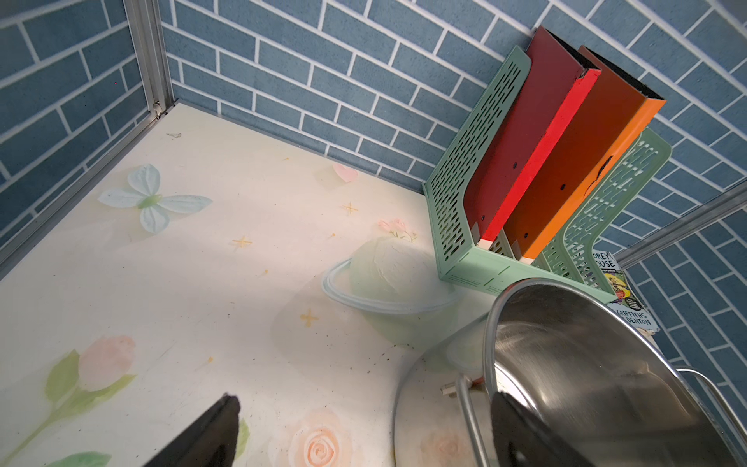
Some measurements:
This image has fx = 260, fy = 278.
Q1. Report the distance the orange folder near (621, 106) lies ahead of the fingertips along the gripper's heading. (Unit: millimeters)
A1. Around 264 millimeters

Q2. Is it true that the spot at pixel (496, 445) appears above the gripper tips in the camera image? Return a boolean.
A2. False

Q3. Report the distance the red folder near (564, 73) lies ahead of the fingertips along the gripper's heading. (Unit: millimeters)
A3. Around 267 millimeters

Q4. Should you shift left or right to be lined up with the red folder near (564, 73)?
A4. Right

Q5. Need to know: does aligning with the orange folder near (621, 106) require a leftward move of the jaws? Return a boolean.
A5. False

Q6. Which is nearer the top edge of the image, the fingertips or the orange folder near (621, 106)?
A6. The orange folder near (621, 106)

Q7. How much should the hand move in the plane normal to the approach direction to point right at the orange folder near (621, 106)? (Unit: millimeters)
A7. 284 millimeters to the right, 91 millimeters up

